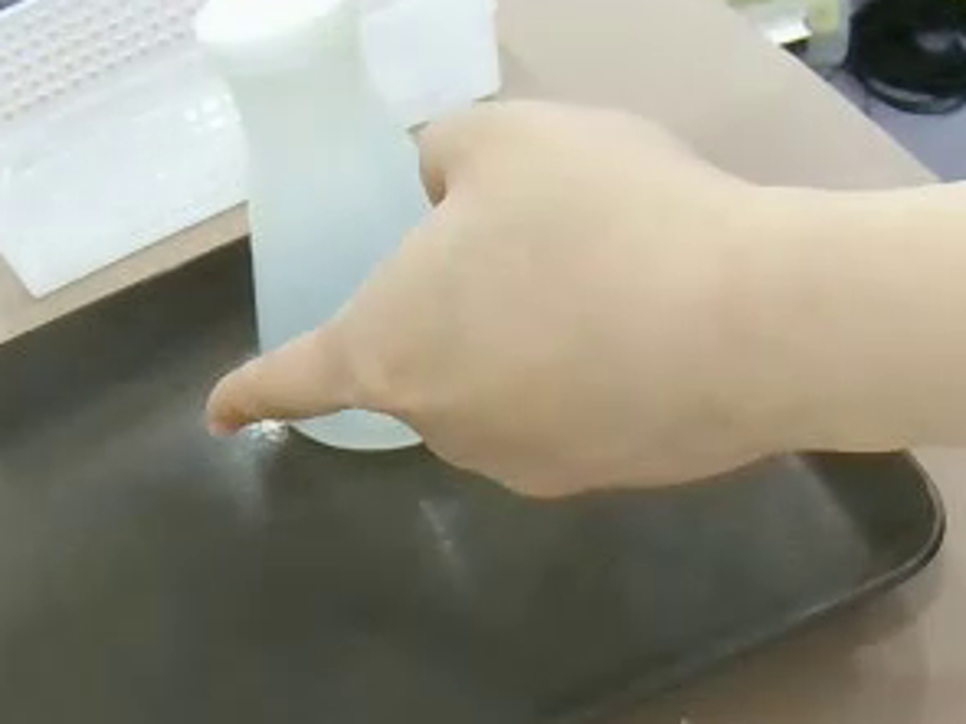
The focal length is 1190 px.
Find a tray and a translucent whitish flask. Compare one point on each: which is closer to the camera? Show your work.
Tray: pixel (194, 643), depth ≈ 42.7 cm
Translucent whitish flask: pixel (332, 158), depth ≈ 36.9 cm
Comparison: 36.9 < 42.7
Answer: translucent whitish flask
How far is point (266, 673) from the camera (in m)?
0.409
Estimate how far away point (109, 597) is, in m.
0.452
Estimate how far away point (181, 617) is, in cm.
43.5
